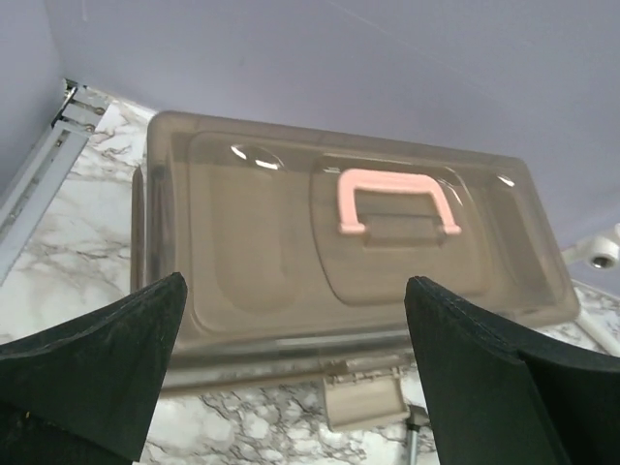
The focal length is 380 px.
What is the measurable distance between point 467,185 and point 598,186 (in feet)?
0.867

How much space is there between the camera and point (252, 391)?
1.400ft

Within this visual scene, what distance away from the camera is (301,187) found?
0.985ft

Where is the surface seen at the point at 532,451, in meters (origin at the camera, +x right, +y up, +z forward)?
(0.040, -0.039, 0.069)

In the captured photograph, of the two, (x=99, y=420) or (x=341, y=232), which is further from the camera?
(x=341, y=232)

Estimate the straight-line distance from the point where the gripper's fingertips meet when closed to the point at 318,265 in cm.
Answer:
13.1

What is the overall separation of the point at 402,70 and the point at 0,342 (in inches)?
19.04

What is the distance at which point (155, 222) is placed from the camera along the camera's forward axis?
0.829 ft

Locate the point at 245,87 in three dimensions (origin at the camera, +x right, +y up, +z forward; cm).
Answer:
(-8.2, 18.3, 46.4)

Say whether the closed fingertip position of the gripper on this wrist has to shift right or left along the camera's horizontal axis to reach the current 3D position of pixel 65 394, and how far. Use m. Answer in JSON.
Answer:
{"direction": "left", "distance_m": 0.044}

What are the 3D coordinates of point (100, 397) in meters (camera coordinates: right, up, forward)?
(-0.050, -0.038, 0.089)

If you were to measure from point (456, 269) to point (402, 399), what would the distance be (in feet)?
0.510

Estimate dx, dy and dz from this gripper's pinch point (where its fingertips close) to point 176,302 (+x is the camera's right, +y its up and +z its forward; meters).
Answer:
(-0.044, -0.006, -0.008)

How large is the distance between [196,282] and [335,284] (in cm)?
9.8

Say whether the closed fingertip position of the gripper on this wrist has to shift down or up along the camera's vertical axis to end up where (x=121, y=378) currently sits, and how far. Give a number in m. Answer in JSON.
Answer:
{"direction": "down", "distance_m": 0.018}

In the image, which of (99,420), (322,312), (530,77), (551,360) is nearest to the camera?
(551,360)

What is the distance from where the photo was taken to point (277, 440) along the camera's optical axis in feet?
1.370

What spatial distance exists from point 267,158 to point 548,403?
0.869 feet

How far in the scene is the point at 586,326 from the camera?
668mm

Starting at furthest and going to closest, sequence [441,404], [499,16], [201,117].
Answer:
[499,16] → [201,117] → [441,404]

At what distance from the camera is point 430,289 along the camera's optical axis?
12.3 centimetres

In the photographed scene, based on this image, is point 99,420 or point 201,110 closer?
point 99,420

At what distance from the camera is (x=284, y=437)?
0.421 metres

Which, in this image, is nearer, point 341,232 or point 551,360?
point 551,360

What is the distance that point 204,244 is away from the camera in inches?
10.10

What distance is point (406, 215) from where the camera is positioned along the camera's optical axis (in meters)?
0.327

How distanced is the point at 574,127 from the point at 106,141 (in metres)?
0.558
